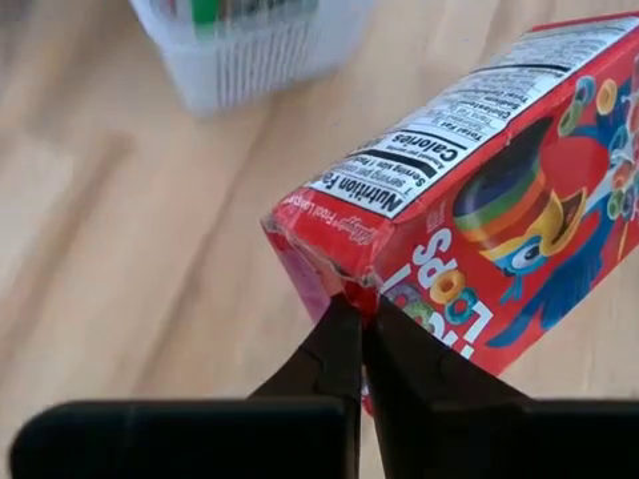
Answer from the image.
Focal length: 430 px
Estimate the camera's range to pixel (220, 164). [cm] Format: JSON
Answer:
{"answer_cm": 28}
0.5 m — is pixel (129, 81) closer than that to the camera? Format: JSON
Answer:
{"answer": true}
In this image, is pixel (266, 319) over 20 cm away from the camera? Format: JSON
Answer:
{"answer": true}
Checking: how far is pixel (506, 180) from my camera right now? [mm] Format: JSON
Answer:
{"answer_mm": 115}
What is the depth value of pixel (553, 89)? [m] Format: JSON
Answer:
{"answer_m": 0.12}
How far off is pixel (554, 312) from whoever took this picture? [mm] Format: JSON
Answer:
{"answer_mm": 142}
